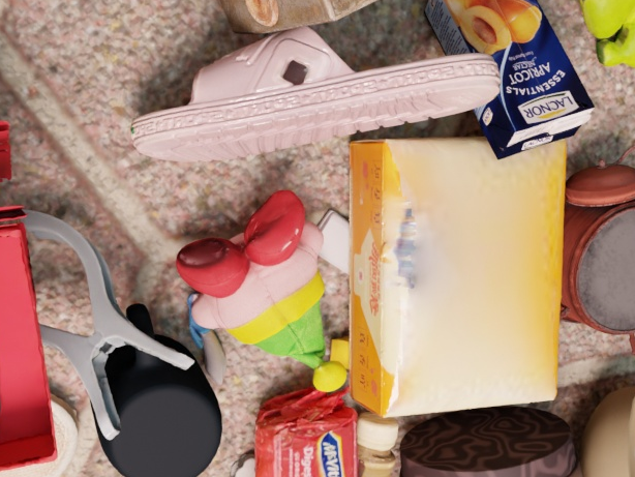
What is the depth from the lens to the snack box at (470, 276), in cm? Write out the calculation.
Edges: (456, 138), (456, 411)
Real span across the line of sight ≈ 19.7 cm
Span in the image = 411 - 138 = 273 px
Focal length ≈ 950 px
Distance = focal length × real span / span in the image = 950 × 19.7 / 273 = 68.6 cm
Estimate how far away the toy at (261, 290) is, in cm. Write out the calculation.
Edges: (279, 190), (325, 392)
Real span across the line of sight ≈ 14.6 cm
Span in the image = √((325 - 279)² + (392 - 190)²) = 207 px
Distance = focal length × real span / span in the image = 950 × 14.6 / 207 = 67.0 cm
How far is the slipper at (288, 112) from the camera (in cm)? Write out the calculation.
Edges: (132, 128), (490, 56)
Real span across the line of sight ≈ 23.4 cm
Span in the image = √((490 - 132)² + (128 - 56)²) = 365 px
Distance = focal length × real span / span in the image = 950 × 23.4 / 365 = 60.9 cm
